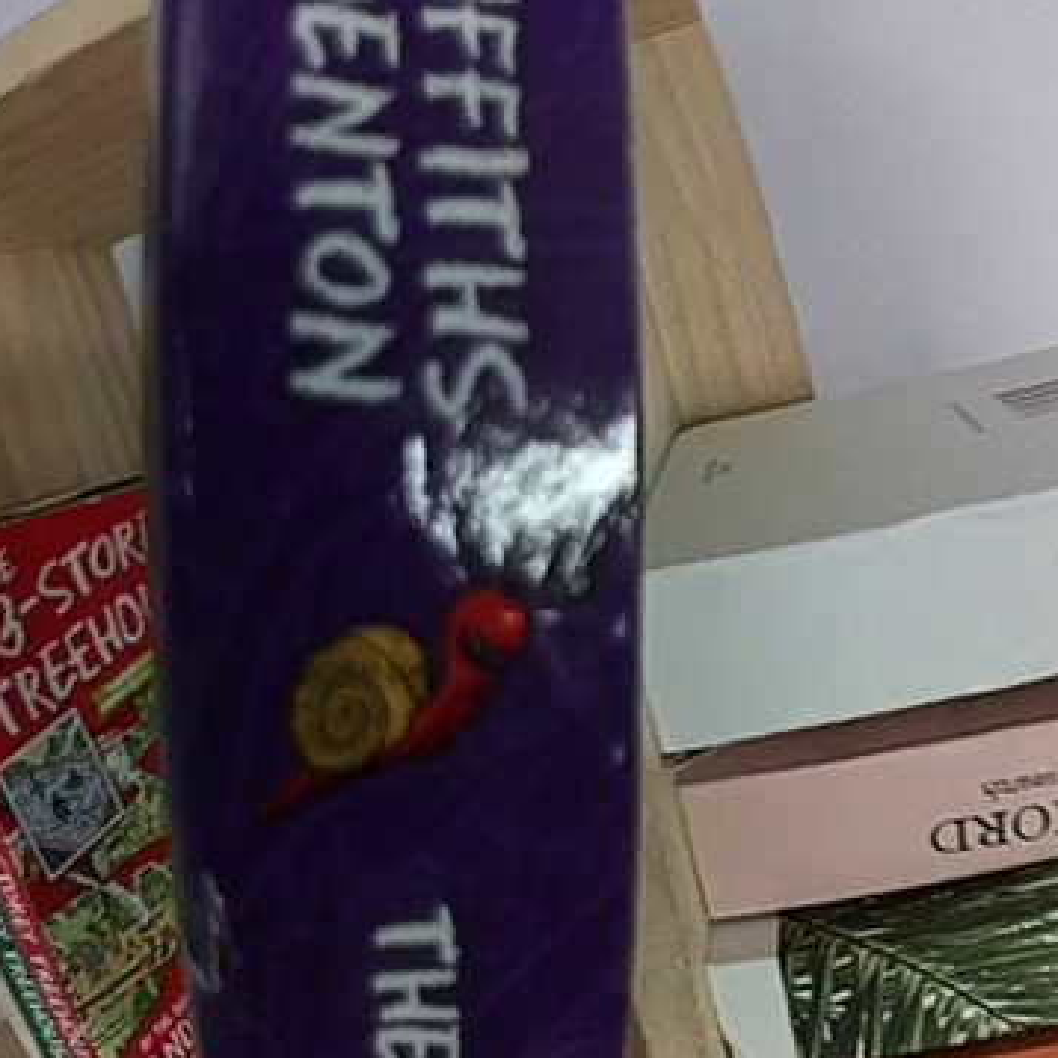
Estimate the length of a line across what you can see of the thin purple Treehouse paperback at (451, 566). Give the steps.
Physical span ~ 2.6 cm
Endpoints: (152, 566), (638, 566)
Span in pixels = 638 - 152 = 486 px
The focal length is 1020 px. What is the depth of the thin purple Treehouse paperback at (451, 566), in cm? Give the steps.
Depth = focal length * physical span / span in pixels = 1020 * 2.6 / 486 = 5.5 cm
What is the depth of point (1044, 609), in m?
0.19
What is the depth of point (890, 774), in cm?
21.0
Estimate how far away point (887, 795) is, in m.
0.21
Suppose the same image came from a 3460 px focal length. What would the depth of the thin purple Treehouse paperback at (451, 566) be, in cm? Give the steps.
Depth = focal length * physical span / span in pixels = 3460 * 2.6 / 486 = 18.5 cm
